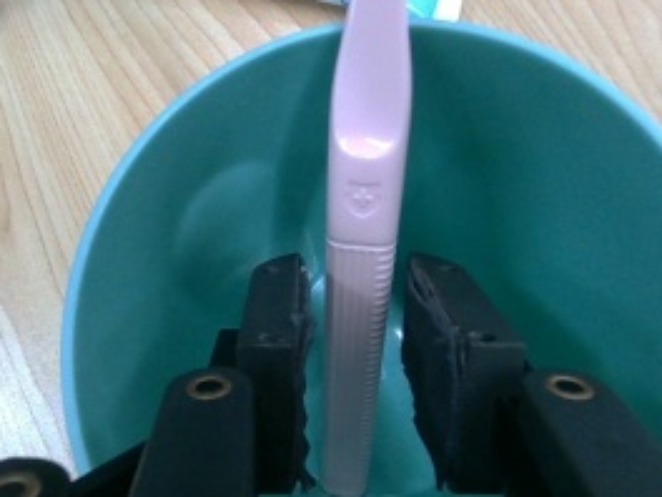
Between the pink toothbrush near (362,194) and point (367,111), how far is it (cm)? 1.1
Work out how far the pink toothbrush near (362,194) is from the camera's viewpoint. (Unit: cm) 7.4
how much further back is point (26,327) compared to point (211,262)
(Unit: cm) 8.2
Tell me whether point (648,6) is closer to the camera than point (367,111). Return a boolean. False
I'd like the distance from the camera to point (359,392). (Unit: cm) 9.8
